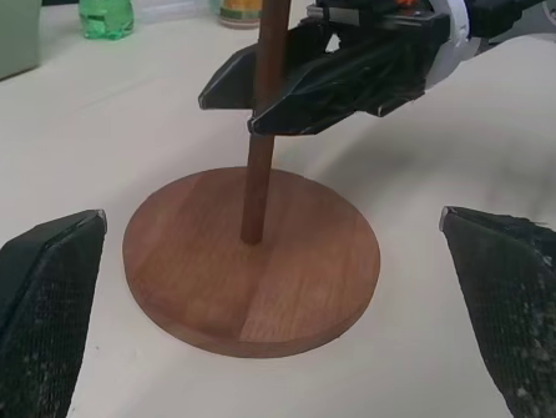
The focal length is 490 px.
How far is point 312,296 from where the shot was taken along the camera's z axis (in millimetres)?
244

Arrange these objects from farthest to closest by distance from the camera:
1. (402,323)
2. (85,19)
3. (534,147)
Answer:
(85,19), (534,147), (402,323)

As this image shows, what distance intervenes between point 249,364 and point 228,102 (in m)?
0.129

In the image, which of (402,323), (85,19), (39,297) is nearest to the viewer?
(39,297)

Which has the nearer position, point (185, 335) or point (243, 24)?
point (185, 335)

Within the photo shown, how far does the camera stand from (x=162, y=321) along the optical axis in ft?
0.755

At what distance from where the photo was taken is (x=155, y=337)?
22.9 cm

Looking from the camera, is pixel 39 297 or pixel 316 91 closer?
pixel 39 297

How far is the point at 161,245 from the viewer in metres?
0.261

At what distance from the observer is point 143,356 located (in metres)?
0.220

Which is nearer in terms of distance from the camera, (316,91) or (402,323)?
(316,91)

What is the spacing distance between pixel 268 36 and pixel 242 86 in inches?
2.80

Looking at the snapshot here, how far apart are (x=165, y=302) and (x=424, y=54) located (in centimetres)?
16.6

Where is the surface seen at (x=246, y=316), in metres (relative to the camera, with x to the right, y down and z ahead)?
(-0.015, 0.049, 0.230)

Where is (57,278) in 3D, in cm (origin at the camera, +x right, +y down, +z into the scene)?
(-3.4, 1.1, 7.4)

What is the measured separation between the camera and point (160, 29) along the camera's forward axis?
0.582 m

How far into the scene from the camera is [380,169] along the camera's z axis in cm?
36.3

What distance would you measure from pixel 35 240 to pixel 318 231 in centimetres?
21.6

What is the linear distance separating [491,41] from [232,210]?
0.173 m

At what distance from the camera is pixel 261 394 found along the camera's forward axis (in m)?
0.213

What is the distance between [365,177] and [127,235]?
17.1 centimetres

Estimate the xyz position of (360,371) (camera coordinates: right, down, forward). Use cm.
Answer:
(3.6, 7.2, 22.7)

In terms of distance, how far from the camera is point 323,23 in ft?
0.818
